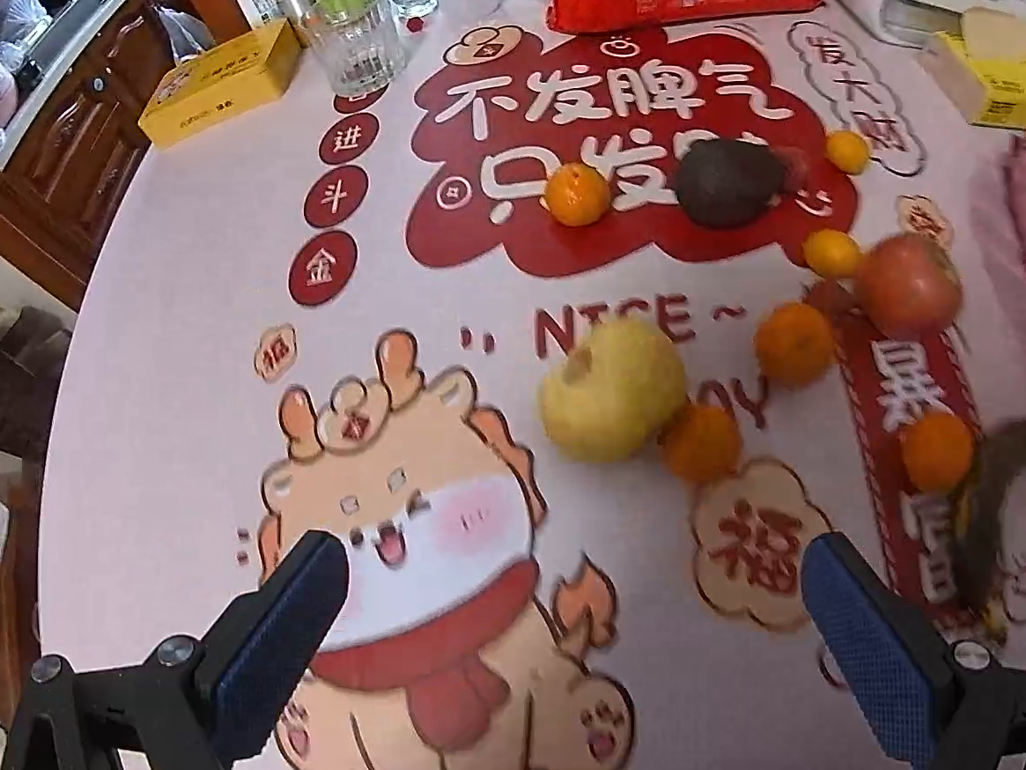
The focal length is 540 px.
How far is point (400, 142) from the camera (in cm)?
38.7
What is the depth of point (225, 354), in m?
0.329
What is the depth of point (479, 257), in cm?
33.8
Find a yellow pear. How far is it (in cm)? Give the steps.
Pixel: (617, 388)
Edges: (559, 447), (667, 337)
Apparent span = sqrt((667 - 559)**2 + (447 - 337)**2) = 154 px
True span ~ 7.1 cm
Depth = focal length * true span / apparent span = 540 * 7.1 / 154 = 24.9 cm
